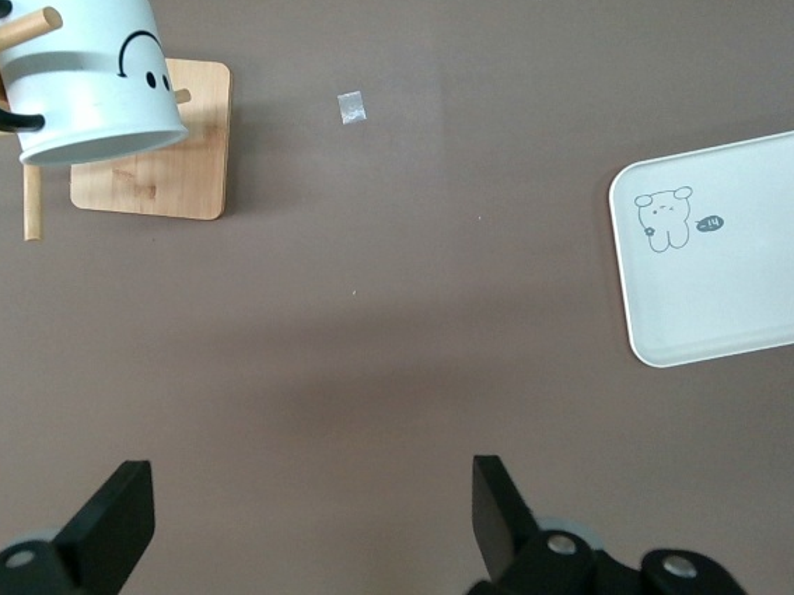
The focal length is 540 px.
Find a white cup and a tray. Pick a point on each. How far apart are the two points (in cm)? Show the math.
White cup: pixel (88, 84), depth ≈ 28.0 cm
Tray: pixel (702, 217), depth ≈ 55.9 cm
Difference across the image ≈ 50.4 cm
Depth difference = 55.9 - 28.0 = 27.9 cm
Distance = sqrt(difference across the image^2 + depth difference^2) = sqrt(50.4^2 + 27.9^2) = 57.6 cm
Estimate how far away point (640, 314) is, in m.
0.570
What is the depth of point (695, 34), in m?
0.539
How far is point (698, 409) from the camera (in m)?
0.583
